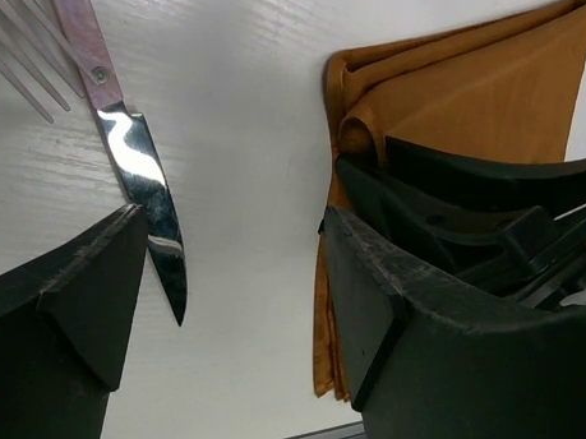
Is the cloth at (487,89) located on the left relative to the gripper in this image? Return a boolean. false
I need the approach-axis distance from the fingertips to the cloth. 14.9cm
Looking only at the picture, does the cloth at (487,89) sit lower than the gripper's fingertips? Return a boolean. false
